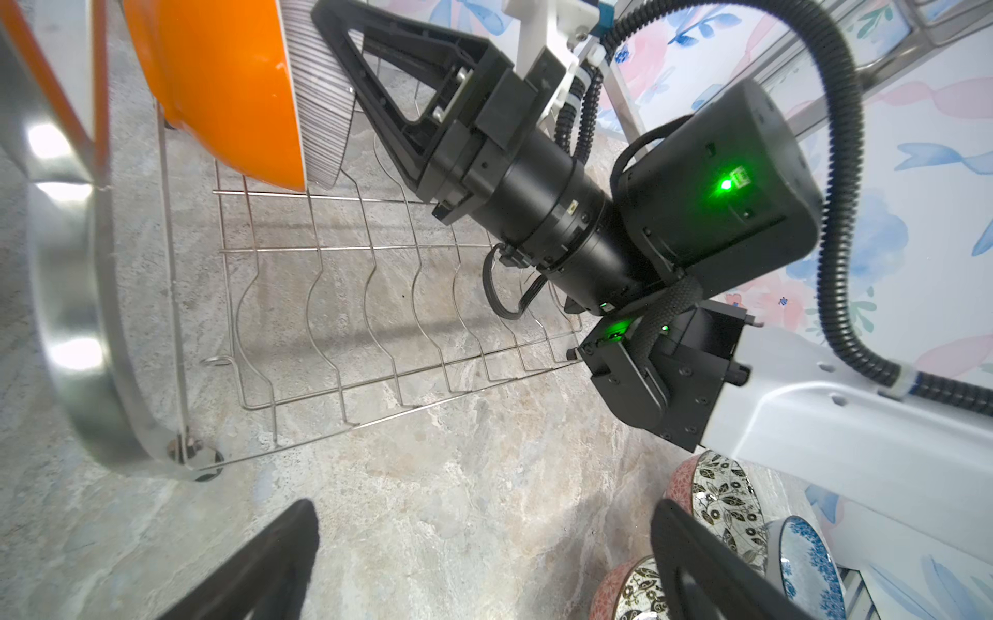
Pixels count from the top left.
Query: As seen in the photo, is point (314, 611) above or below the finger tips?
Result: Below.
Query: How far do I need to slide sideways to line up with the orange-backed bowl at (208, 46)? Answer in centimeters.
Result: 11.5 cm to the left.
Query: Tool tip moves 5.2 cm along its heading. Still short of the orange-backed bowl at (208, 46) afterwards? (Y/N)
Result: Y.
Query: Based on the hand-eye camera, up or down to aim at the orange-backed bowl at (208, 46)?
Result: Up.
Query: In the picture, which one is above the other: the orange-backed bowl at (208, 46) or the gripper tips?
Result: The orange-backed bowl at (208, 46).
